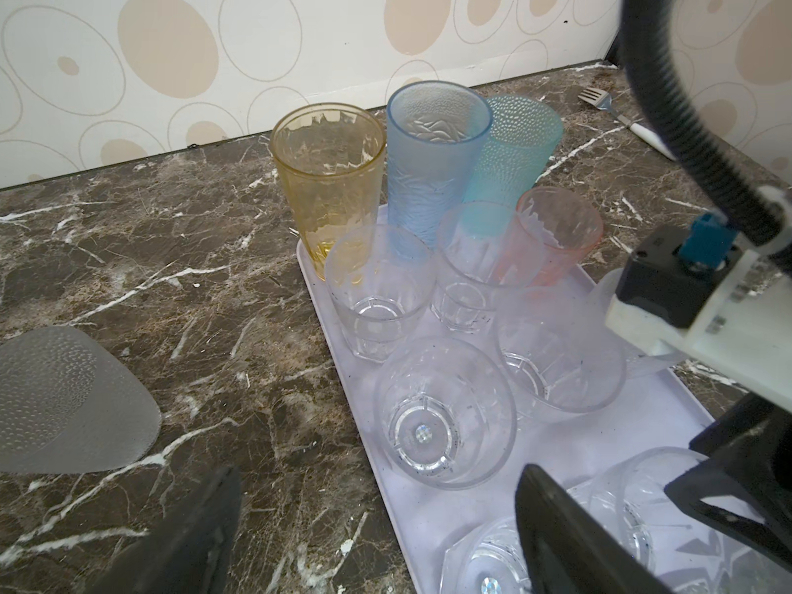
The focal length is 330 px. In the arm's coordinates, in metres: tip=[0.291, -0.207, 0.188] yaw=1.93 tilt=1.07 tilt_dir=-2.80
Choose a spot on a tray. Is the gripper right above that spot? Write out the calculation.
Tray: at (654, 415)
Going straight down, the gripper lands at: (364, 523)
Offset right in the image: about 0.245 m
Offset up in the image: about 0.070 m
Image right, in the arm's axes = (cos(yaw), sin(yaw)) = (cos(1.93), sin(1.93)) = (-0.352, 0.936)
Image up, in the arm's axes = (-sin(yaw), cos(yaw)) = (-0.936, -0.352)
Move = offset right * image right + offset up * image up = 0.245 * (-0.352, 0.936) + 0.070 * (-0.936, -0.352) = (-0.152, 0.205) m
Target = tip + move = (0.291, -0.207) + (-0.152, 0.205) = (0.139, -0.002) m
Length of the move = sqrt((-0.152)^2 + 0.205^2) = 0.255 m
Lined up (within 0.02 m)? 0.255 >= 0.02, so no
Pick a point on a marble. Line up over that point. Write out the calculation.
Marble: at (146, 252)
Going straight down, the gripper lands at: (364, 523)
Offset right in the image: about -0.241 m
Offset up in the image: about 0.237 m
Image right, in the arm's axes = (cos(yaw), sin(yaw)) = (cos(1.93), sin(1.93)) = (-0.352, 0.936)
Image up, in the arm's axes = (-sin(yaw), cos(yaw)) = (-0.936, -0.352)
Move = offset right * image right + offset up * image up = -0.241 * (-0.352, 0.936) + 0.237 * (-0.936, -0.352) = (-0.137, -0.309) m
Target = tip + move = (0.291, -0.207) + (-0.137, -0.309) = (0.154, -0.516) m
Length of the move = sqrt((-0.137)^2 + (-0.309)^2) = 0.338 m
Already lined up (within 0.02 m)? 0.338 >= 0.02, so no
